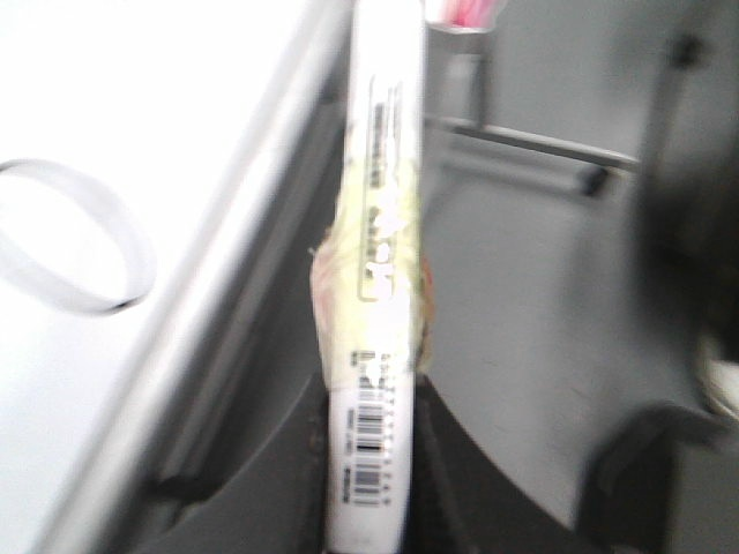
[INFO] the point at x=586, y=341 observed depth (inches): 40.5
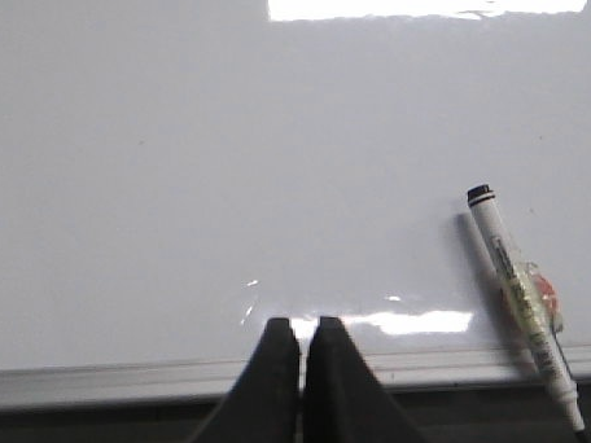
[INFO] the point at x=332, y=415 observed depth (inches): 3.3
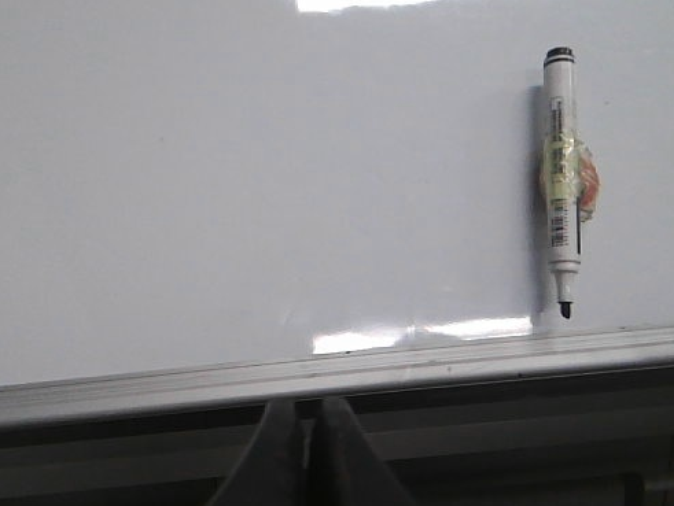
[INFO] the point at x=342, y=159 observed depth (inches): 13.7
